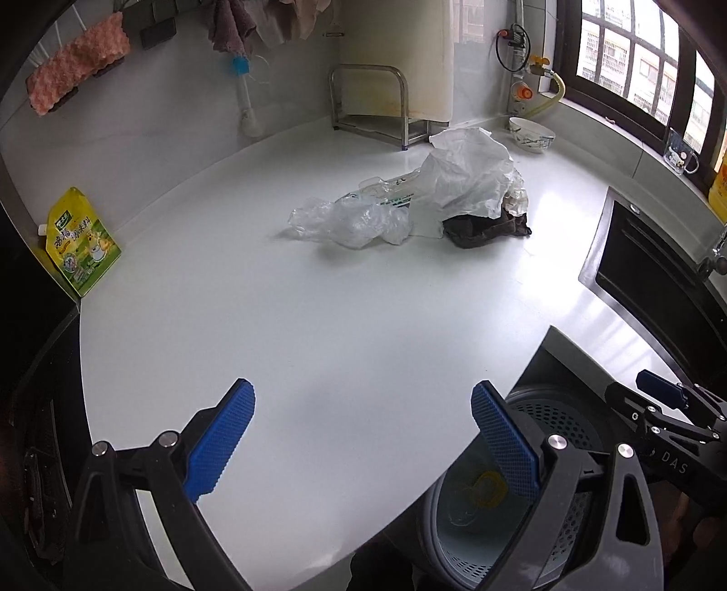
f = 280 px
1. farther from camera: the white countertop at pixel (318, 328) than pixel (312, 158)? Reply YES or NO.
NO.
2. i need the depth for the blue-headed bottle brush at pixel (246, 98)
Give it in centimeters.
38.8 centimeters.
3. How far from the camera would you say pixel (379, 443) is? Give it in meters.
0.192 meters.
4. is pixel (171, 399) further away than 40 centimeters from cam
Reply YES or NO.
NO.
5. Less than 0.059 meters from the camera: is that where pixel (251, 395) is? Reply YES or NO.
NO.
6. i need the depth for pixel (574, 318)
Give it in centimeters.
24.0 centimeters.
